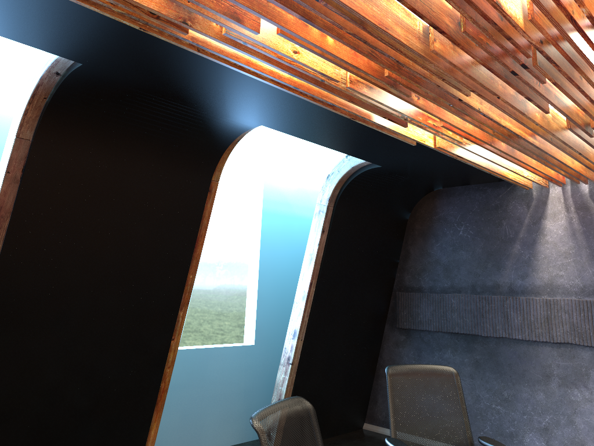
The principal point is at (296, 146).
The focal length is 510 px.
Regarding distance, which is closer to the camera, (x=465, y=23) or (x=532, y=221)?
(x=465, y=23)

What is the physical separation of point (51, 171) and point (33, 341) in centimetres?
124

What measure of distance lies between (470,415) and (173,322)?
365 centimetres

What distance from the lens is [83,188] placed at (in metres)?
3.81

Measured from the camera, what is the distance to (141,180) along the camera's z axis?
13.6ft

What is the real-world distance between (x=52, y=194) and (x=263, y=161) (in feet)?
11.1

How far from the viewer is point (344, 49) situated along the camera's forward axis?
8.99 feet

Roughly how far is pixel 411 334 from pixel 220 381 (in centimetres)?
245

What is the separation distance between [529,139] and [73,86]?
3.44 metres

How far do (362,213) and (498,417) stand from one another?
2633mm

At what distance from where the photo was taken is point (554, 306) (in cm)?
541

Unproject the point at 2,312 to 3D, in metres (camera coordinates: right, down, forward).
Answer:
(-2.03, 1.14, 3.51)

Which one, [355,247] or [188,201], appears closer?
[188,201]

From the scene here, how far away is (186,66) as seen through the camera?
3184 millimetres

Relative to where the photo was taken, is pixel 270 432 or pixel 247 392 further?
pixel 247 392

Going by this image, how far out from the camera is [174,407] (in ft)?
17.4

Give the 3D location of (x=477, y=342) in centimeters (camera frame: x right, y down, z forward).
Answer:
(209, 227, 590)

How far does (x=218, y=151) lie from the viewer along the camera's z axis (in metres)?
4.52

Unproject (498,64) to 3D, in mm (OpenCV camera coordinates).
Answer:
(1121, -458, 2828)

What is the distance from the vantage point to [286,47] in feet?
8.91

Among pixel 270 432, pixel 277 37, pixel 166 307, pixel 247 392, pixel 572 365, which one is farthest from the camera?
pixel 247 392

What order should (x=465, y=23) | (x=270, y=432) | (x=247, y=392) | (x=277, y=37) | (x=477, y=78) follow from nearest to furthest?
(x=270, y=432) < (x=465, y=23) < (x=277, y=37) < (x=477, y=78) < (x=247, y=392)

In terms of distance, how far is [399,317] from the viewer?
662cm
